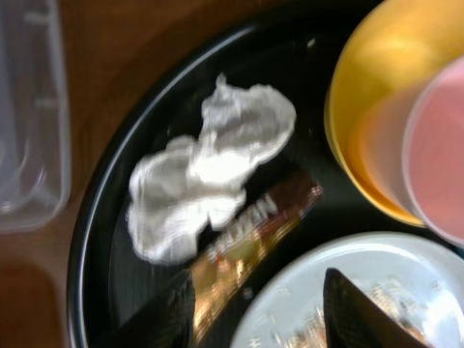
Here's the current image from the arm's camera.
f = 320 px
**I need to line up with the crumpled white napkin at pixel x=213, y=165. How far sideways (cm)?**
2.6 cm left

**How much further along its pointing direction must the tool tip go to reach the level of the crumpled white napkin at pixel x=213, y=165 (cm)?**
~8.5 cm

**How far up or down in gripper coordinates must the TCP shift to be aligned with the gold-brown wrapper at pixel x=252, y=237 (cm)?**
4.8 cm down

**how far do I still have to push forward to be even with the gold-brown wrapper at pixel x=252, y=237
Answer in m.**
~0.086 m

